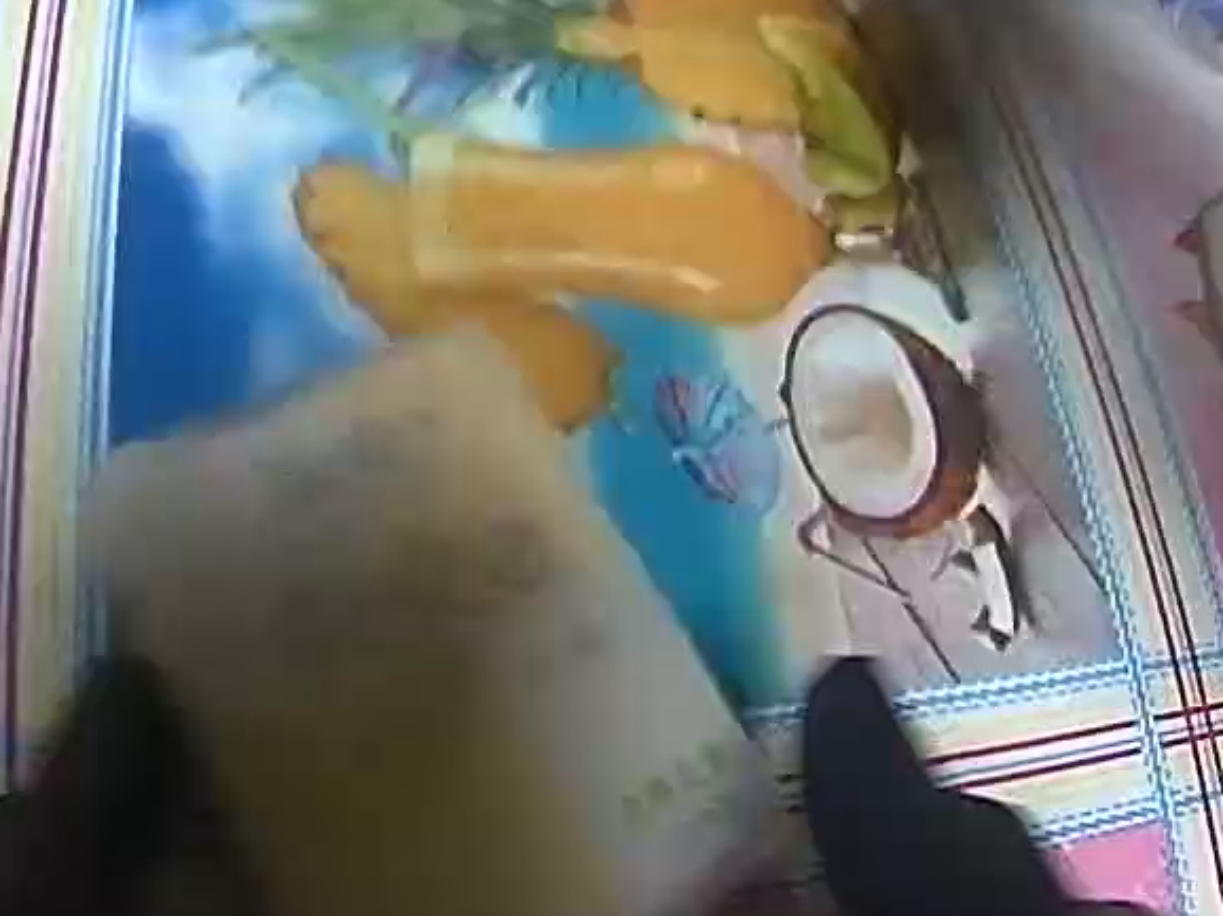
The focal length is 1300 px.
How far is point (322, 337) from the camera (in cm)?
15.6
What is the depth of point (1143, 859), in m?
0.14
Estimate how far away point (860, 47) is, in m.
0.20
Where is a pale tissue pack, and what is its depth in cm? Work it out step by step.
Pixel: (434, 671)
Opposite edges: (221, 810), (632, 549)
Size in pixels = √((632 − 221)² + (810 − 549)²) = 487 px
True size ≈ 4.9 cm
Depth = focal length × true size / size in pixels = 1300 × 4.9 / 487 = 13.1 cm
